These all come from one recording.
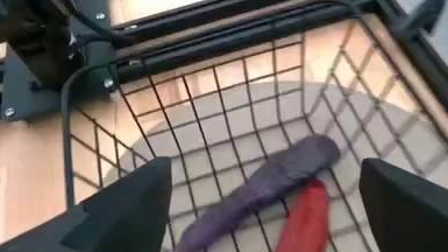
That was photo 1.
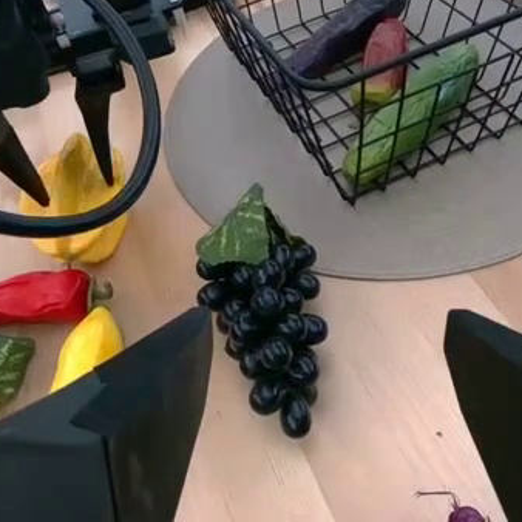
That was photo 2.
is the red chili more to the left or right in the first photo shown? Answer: Right
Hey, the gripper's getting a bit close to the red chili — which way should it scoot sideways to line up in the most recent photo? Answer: Left
